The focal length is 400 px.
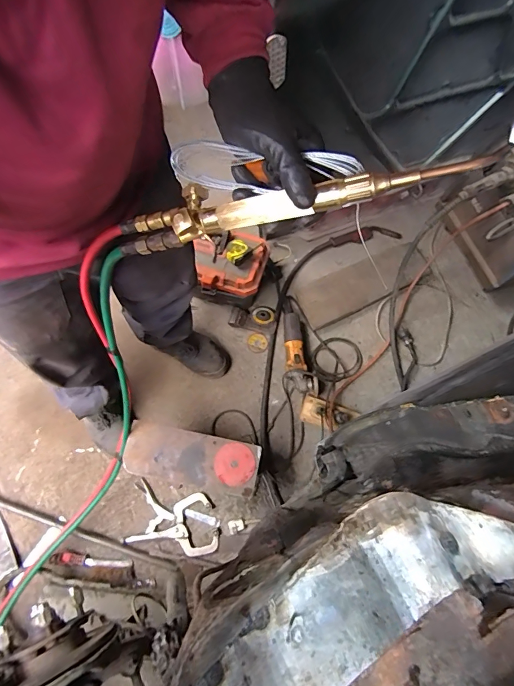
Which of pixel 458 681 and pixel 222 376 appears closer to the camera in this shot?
pixel 458 681

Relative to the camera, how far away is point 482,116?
1.367m

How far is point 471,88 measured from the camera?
1.230 m

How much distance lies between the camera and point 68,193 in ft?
1.185

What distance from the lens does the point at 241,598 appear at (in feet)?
1.101

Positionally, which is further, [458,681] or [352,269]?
[352,269]

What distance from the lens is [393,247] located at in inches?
58.25

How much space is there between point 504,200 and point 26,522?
5.565 ft

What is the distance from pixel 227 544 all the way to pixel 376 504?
94.3 cm

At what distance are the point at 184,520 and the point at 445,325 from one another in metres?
1.085

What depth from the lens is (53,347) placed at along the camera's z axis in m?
0.695

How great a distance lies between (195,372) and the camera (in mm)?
1308

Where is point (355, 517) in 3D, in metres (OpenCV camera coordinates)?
(0.080, 0.141, 0.322)

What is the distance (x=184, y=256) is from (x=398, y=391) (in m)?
0.895

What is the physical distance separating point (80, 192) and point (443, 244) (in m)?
1.464

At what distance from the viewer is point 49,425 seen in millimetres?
1264

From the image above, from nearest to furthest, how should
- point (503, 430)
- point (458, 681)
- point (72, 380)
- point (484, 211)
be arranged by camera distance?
point (458, 681) < point (503, 430) < point (72, 380) < point (484, 211)

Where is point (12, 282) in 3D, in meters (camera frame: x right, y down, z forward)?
(-0.345, -0.085, 0.561)

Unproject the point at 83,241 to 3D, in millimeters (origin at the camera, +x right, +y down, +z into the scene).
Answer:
(-241, -141, 551)

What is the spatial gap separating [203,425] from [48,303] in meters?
0.722

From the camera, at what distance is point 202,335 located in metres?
1.315

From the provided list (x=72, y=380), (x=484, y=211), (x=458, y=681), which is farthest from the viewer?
(x=484, y=211)
